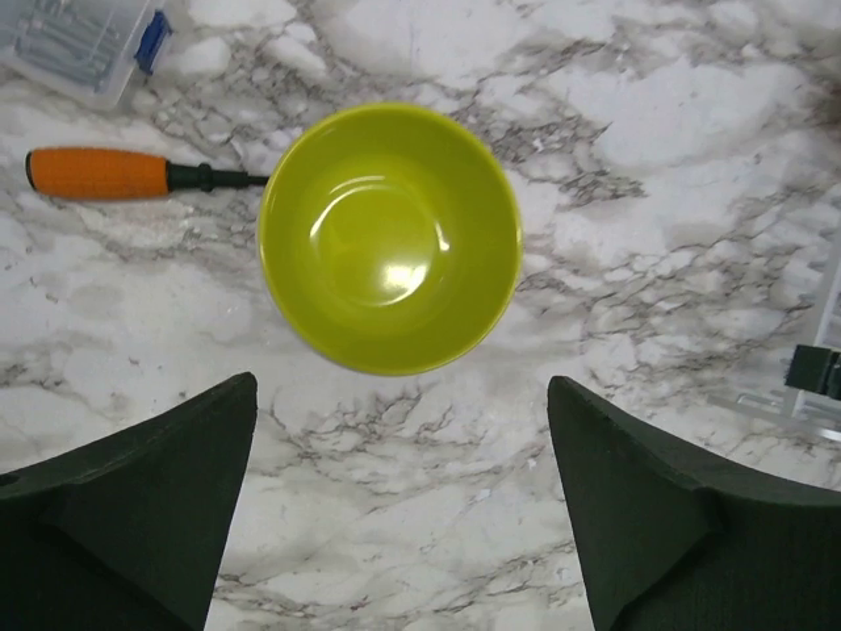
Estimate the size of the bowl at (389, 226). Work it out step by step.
Real span: about 11.1 cm
Edges: (389, 104), (389, 373)
Apparent span = 373 - 104 = 269 px
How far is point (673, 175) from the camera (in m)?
0.375
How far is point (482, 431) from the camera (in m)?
0.359
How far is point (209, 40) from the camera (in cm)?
29.0
